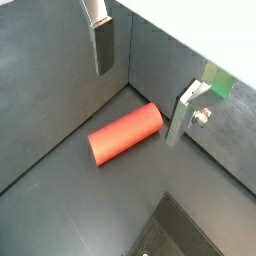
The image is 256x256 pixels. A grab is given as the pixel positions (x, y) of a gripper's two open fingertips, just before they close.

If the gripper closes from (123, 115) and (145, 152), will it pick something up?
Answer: Yes

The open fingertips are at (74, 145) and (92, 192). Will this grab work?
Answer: No

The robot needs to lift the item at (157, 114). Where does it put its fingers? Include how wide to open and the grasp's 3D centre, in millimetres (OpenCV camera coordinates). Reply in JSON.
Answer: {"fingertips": [[112, 120], [128, 164]], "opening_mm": 90, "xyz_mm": [-11, 18, 327]}

